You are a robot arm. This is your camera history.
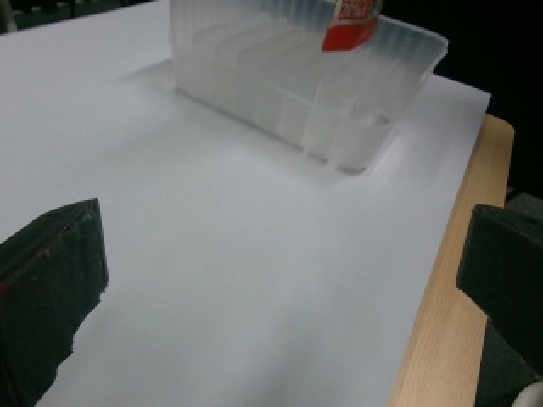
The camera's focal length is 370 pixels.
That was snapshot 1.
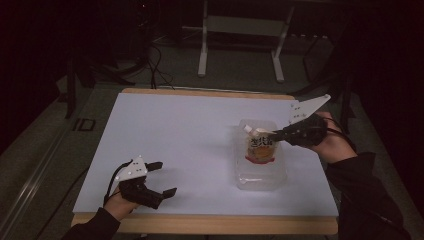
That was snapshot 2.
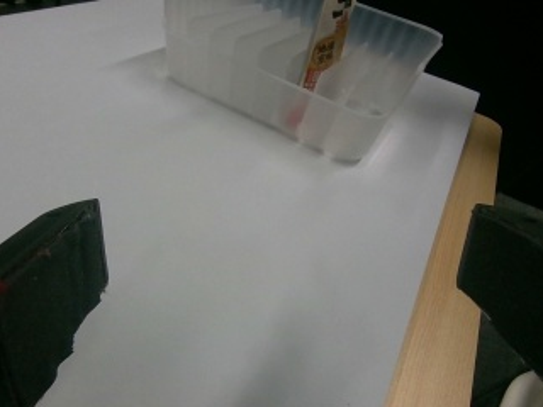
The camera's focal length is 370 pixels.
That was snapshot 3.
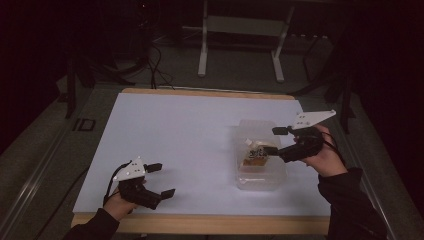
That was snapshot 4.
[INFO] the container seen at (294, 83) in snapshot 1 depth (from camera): 0.332 m
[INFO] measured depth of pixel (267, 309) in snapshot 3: 0.200 m
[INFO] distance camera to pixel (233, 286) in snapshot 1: 0.218 m
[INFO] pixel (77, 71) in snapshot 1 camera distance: 0.366 m
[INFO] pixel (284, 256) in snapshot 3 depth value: 0.231 m
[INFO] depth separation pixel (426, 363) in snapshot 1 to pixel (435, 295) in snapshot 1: 0.038 m
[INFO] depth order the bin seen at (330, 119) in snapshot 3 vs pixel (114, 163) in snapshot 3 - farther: the bin seen at (330, 119) in snapshot 3
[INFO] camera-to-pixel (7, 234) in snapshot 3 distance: 0.195 m
